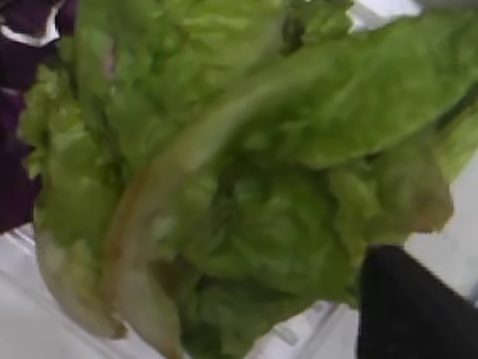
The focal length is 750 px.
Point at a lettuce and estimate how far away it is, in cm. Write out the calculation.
Location: (258, 158)
Edges: (23, 141), (451, 211)
Span in pixels = sqrt((451 - 23)^2 + (211 - 141)^2) = 434 px
Physical span ≈ 10.0 cm
Depth = focal length * physical span / span in pixels = 750 * 10.0 / 434 = 17.3 cm
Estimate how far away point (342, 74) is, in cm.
16.3
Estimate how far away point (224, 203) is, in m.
0.168
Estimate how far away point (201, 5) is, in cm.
16.6
